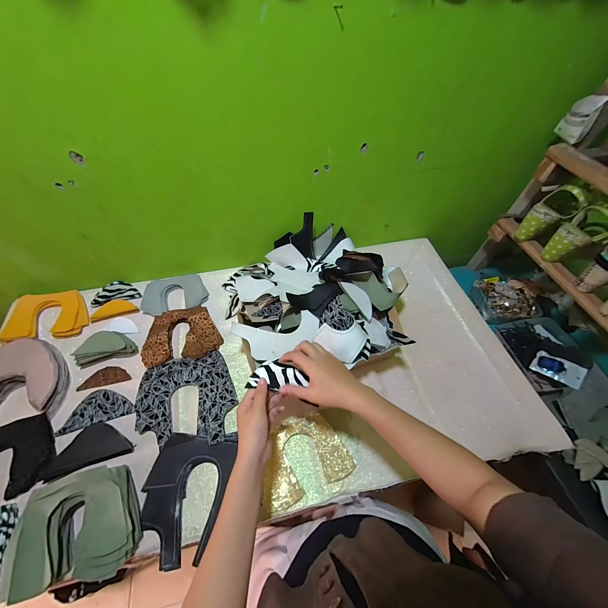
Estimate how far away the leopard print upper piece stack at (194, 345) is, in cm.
63.2
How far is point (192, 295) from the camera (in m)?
0.684
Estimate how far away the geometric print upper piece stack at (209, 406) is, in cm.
55.1
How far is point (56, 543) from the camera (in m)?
0.396
